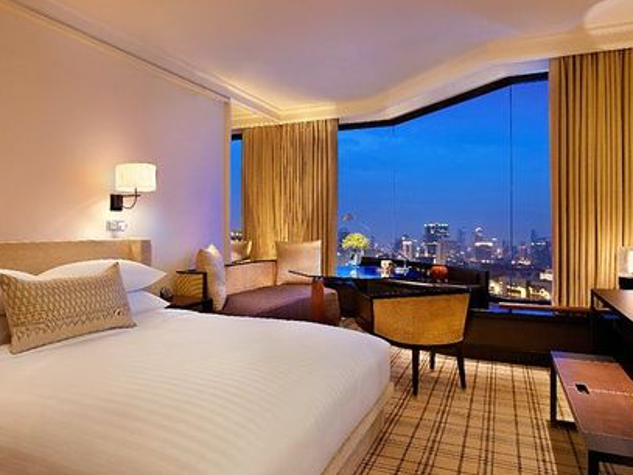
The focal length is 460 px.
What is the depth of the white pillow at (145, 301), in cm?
305.1
